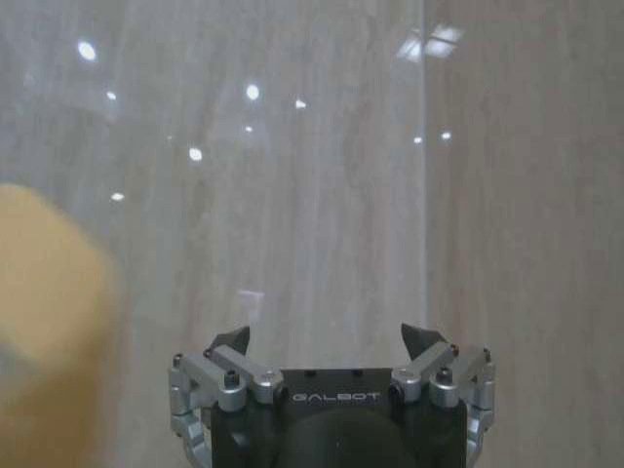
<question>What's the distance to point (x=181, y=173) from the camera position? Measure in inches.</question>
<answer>About 15.0 inches</answer>
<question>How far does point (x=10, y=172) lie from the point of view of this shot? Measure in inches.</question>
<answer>About 13.1 inches</answer>
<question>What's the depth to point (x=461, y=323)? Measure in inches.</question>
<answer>About 14.6 inches</answer>
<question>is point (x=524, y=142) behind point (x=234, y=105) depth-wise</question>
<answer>No</answer>
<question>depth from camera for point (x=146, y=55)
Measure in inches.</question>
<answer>About 15.5 inches</answer>
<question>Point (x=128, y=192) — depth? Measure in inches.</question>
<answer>About 14.3 inches</answer>
